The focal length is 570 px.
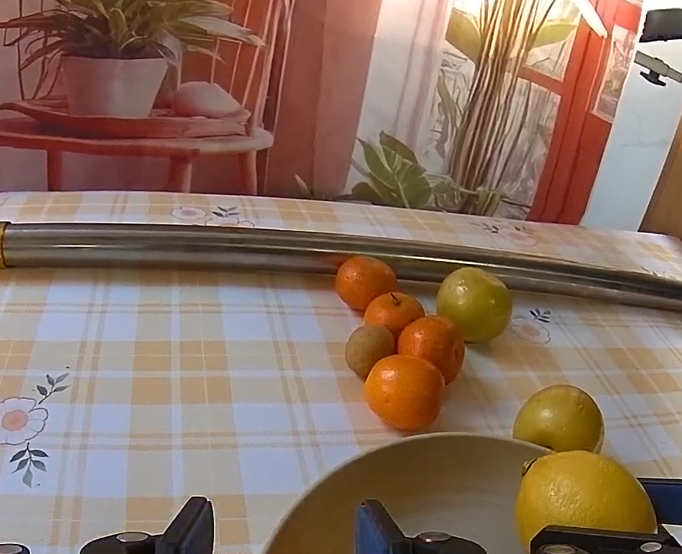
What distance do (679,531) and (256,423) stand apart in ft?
0.761

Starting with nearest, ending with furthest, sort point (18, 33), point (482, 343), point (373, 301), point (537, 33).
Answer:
point (373, 301) → point (482, 343) → point (18, 33) → point (537, 33)

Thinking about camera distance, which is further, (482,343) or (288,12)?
(288,12)

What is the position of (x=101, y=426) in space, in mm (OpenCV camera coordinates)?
(-107, 65, 235)

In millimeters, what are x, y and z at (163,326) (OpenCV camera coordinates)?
(-98, 26, 307)

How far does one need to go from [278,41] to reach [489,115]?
305mm

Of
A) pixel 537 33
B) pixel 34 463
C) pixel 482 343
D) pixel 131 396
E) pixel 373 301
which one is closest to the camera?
pixel 34 463

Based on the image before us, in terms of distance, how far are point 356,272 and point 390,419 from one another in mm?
109

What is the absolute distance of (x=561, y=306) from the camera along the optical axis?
423 mm

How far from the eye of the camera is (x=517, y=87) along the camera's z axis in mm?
756

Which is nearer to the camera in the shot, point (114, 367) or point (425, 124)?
point (114, 367)

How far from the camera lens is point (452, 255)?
395 millimetres

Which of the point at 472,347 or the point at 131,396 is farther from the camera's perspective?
the point at 472,347

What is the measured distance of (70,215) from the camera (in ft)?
1.324

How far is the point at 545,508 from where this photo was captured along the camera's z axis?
189mm

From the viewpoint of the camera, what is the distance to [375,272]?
0.348m

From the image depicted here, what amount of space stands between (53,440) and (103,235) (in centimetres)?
15.3

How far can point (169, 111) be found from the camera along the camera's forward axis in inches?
28.22

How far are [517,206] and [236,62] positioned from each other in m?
0.456

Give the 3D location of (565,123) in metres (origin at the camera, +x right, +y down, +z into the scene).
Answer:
(0.335, -0.237, 0.789)

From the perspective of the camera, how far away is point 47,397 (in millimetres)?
242

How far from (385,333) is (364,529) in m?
0.184

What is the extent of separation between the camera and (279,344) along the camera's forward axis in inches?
12.28
